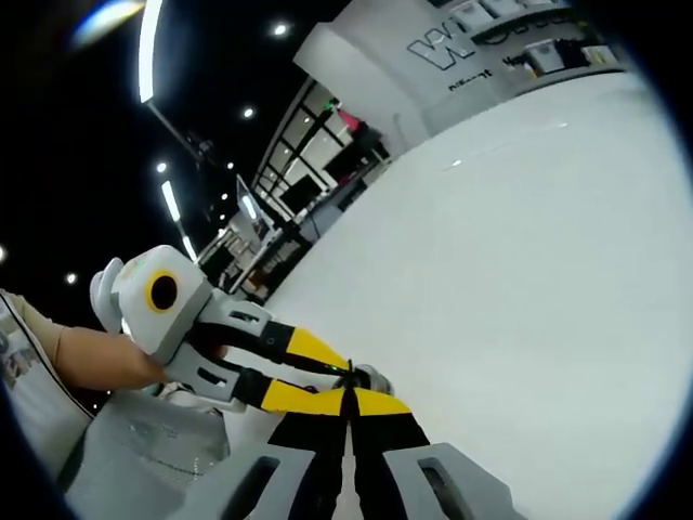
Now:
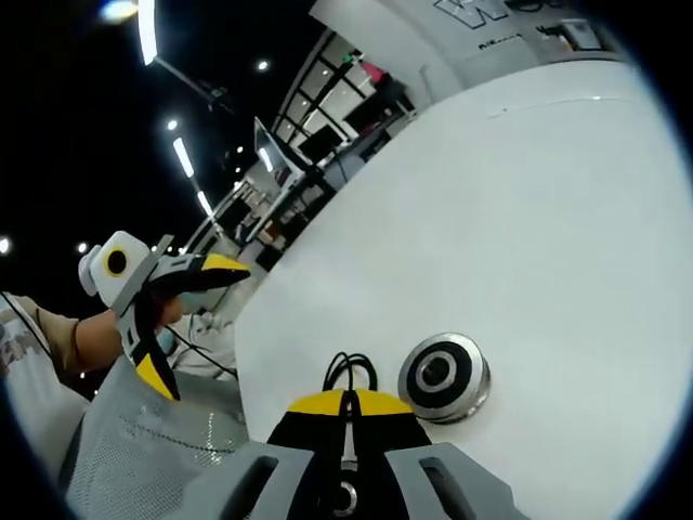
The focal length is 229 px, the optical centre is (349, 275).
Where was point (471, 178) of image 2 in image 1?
[415, 235]
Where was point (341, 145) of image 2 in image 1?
[321, 195]
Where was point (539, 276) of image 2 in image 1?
[447, 315]
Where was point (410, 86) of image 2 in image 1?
[385, 134]
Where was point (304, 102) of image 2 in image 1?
[286, 150]
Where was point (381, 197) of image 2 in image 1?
[346, 254]
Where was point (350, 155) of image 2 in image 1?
[328, 205]
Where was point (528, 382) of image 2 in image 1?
[431, 393]
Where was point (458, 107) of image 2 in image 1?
[422, 158]
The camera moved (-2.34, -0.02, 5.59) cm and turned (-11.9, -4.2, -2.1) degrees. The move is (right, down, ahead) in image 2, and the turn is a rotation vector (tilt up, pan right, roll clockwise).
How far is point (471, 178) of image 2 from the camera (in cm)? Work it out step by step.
In image 1: (415, 235)
Lens distortion: too large to triangulate
Depth by eye ≈ 20.4 cm
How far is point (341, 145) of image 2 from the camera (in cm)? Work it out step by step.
In image 1: (321, 195)
Lens distortion: too large to triangulate
Depth by eye ≈ 220.8 cm
